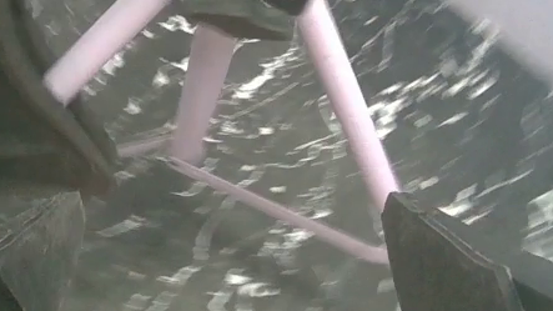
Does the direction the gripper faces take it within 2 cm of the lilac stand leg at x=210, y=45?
nope
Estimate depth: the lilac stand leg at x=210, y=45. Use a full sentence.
The lilac stand leg at x=210, y=45 sits 24.6 cm from the camera.
